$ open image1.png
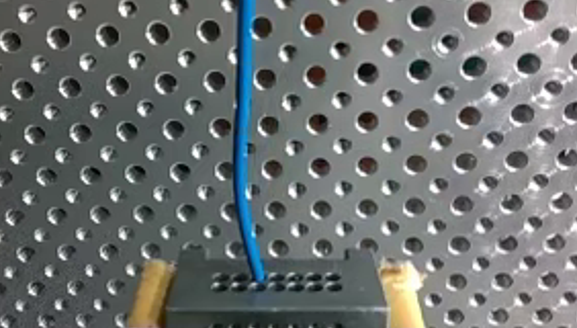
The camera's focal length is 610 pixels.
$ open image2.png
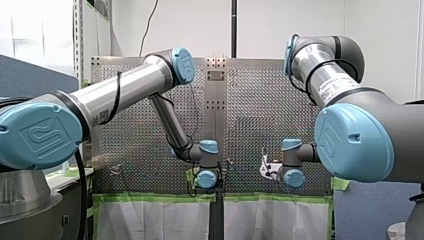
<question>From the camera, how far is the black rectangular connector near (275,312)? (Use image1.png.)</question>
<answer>11.1 cm</answer>
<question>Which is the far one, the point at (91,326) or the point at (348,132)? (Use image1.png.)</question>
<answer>the point at (91,326)</answer>
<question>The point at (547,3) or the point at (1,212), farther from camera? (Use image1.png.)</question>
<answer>the point at (1,212)</answer>
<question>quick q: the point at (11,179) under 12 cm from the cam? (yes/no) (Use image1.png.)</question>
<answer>no</answer>
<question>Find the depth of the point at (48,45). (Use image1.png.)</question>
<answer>24.4 cm</answer>
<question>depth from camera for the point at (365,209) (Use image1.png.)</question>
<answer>27.3 cm</answer>
